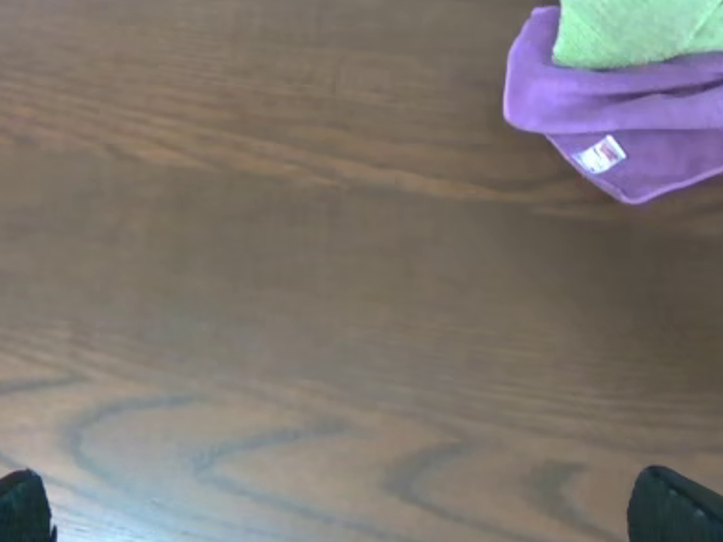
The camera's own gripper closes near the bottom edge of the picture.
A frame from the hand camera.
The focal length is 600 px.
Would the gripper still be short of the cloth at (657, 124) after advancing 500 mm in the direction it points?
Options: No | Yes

No

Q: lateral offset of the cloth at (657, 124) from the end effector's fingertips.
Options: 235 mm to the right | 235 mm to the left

235 mm to the right

